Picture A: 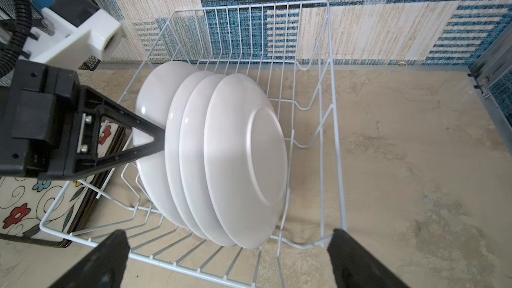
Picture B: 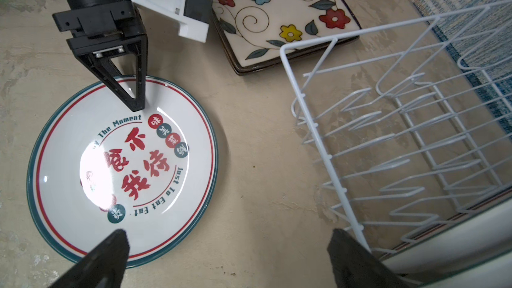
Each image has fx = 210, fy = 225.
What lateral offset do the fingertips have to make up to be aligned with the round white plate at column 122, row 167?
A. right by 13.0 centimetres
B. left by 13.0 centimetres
B. left by 13.0 centimetres

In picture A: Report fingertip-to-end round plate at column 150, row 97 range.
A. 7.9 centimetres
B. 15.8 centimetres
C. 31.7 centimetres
B. 15.8 centimetres

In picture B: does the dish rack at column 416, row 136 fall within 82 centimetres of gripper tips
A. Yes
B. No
A. Yes

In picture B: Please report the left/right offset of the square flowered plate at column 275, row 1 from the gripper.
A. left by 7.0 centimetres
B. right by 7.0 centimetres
B. right by 7.0 centimetres

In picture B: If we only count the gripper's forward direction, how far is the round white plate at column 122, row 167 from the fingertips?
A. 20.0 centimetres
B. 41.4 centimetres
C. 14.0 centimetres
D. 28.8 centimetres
C. 14.0 centimetres

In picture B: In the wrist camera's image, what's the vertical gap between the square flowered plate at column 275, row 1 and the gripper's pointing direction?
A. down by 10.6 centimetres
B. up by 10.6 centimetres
B. up by 10.6 centimetres

